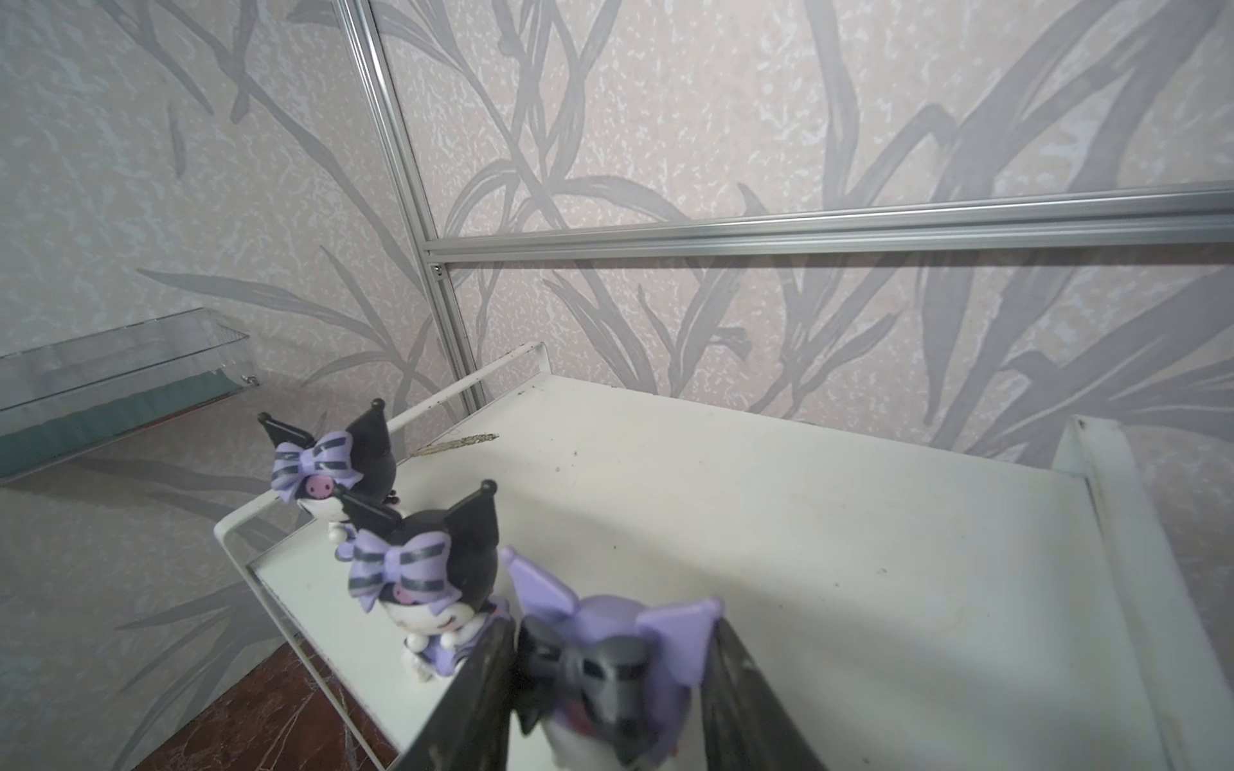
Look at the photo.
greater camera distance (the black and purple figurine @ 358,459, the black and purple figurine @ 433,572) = the black and purple figurine @ 358,459
